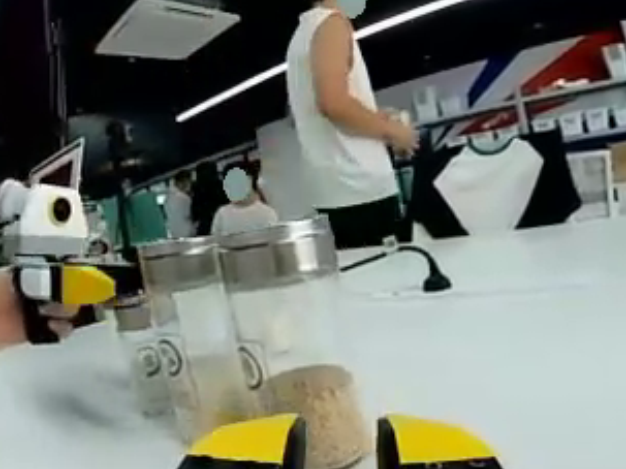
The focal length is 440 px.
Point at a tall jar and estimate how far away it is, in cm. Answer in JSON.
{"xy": [284, 273], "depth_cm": 18.2}
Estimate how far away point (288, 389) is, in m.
0.182
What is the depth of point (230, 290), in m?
0.190
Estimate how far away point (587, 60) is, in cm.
434.2
